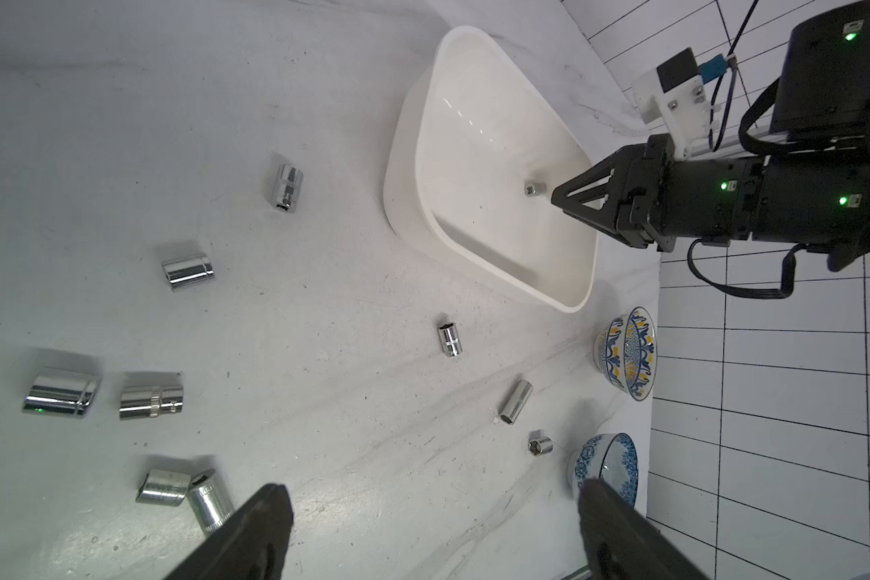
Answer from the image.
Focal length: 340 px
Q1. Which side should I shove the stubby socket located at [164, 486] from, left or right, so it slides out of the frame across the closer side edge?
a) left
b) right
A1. b

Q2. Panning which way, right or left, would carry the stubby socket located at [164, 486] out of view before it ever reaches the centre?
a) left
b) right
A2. b

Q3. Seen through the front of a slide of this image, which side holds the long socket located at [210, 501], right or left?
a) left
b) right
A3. a

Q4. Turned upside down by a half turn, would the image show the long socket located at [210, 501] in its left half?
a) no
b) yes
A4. a

